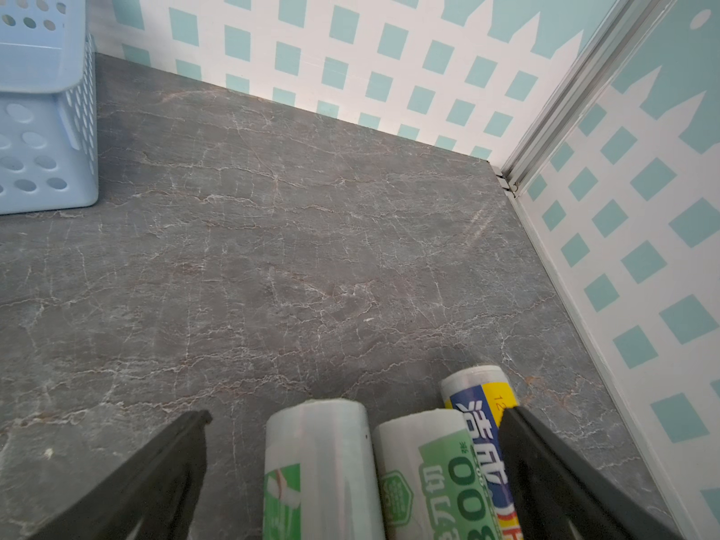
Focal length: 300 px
If you measured straight from the spot at pixel column 171, row 218 to the spot at pixel column 229, row 425 with a ruler, what would you get?
A. 0.231 m B. 0.155 m
B
Is the gap between the camera and the spot at pixel column 346, row 436 smaller than 0.096 m?
A. Yes B. No
B
Roughly how far is the spot at pixel column 529, row 85 from the spot at pixel column 346, row 436 in the actual scene?
A. 1.030 m B. 0.472 m C. 0.217 m
B
